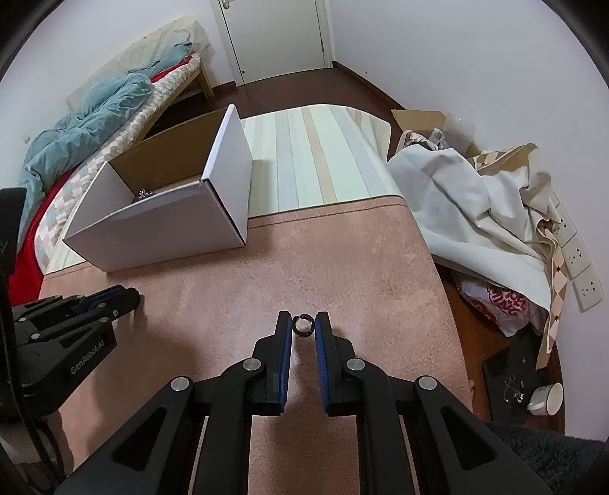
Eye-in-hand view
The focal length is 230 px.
**Compute the depth of pixel 405,251 in camera coordinates.**
about 0.160 meters

**How far do you reckon pixel 394,196 is from pixel 478,383?**
about 0.581 meters

**What depth does the camera see pixel 478,383 at?**
about 0.416 meters

